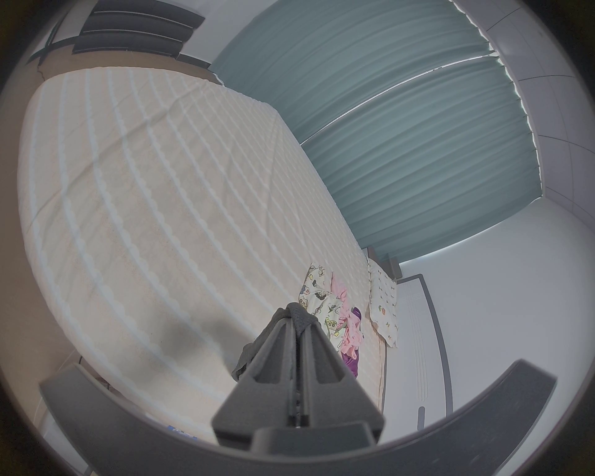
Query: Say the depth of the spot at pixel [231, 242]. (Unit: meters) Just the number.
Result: 0.378
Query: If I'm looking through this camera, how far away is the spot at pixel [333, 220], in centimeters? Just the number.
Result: 108.1
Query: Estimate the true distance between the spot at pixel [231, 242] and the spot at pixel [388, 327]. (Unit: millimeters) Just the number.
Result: 1175
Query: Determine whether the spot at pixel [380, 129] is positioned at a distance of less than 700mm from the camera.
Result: No.
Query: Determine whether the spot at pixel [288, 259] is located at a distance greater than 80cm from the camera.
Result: No.
